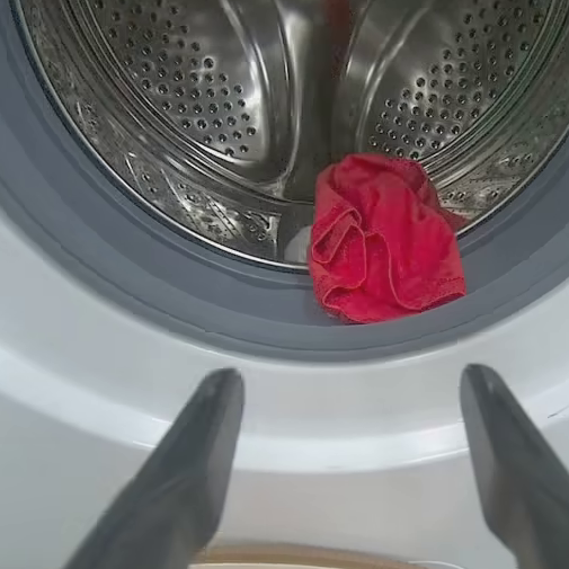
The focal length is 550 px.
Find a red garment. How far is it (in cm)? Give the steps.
Pixel: (384, 237)
Endpoints: (311, 242), (456, 232)
Size in pixels = √((456 − 311)² + (242 − 232)²) = 145 px
Actual size ≈ 9.3 cm
Distance from the camera = focal length × actual size ÷ size in pixels = 550 × 9.3 ÷ 145 = 35.3 cm
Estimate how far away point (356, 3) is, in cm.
51.4
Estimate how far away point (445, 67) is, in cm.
54.8
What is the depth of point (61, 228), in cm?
26.2
